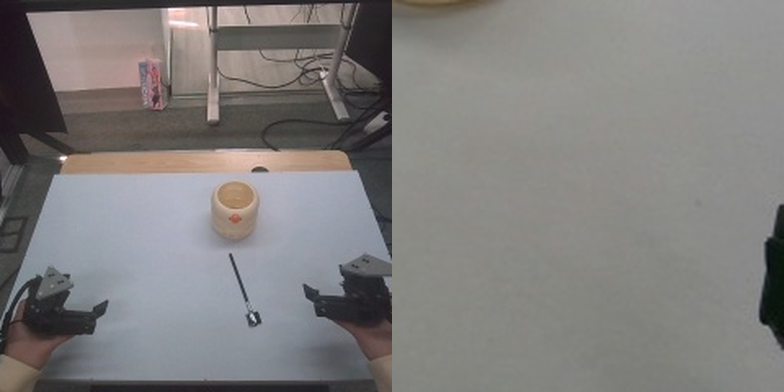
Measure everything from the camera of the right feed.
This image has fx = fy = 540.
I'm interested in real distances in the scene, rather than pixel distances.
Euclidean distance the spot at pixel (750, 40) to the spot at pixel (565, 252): 5.9 in.
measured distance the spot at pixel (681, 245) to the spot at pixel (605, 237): 1.1 in.
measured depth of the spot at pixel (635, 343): 7.2 in.
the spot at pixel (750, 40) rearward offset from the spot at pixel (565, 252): 3.1 in.
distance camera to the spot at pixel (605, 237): 8.0 in.
